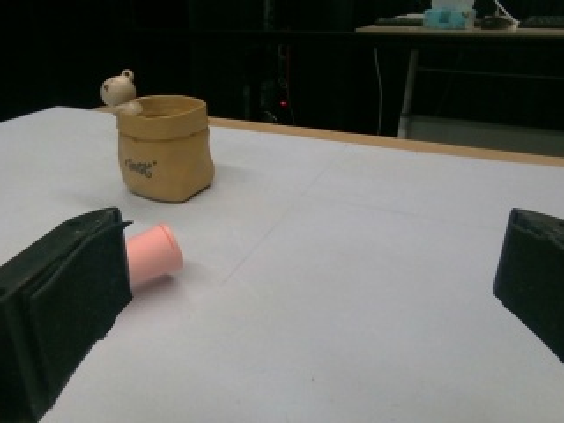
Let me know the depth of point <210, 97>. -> 157.0 cm
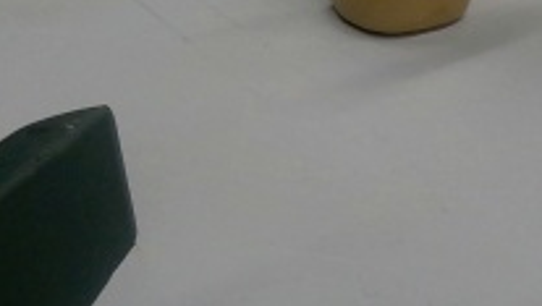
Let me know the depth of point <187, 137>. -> 23.4 cm
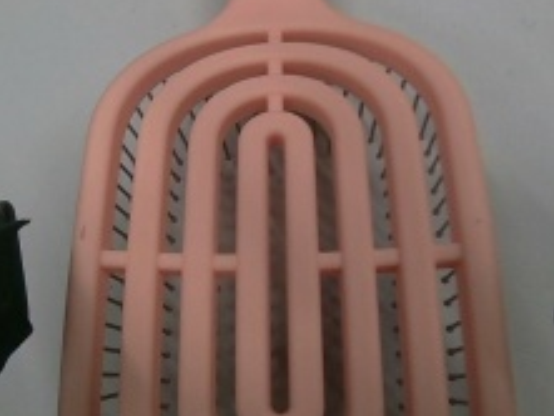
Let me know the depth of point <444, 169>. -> 10.6 cm
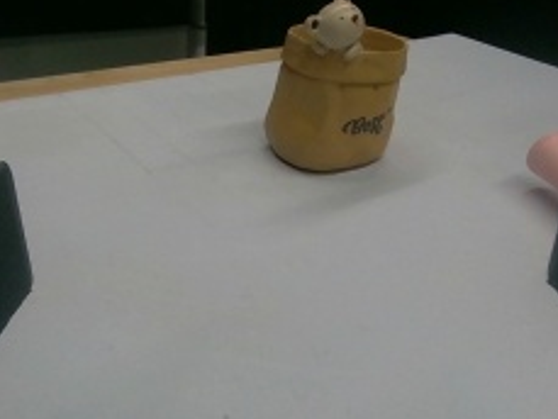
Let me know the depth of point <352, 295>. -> 24.2 cm
